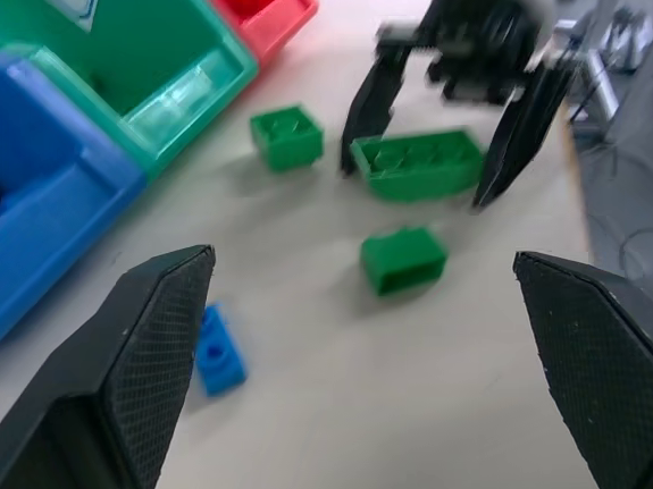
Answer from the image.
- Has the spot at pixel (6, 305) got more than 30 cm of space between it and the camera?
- No.
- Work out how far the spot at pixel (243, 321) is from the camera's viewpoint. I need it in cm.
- 17.8 cm.
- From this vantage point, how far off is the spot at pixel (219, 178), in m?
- 0.248 m.
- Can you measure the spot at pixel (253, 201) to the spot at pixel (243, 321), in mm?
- 77 mm.
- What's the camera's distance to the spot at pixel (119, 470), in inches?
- 2.5 in.
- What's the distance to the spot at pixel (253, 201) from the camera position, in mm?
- 233 mm.
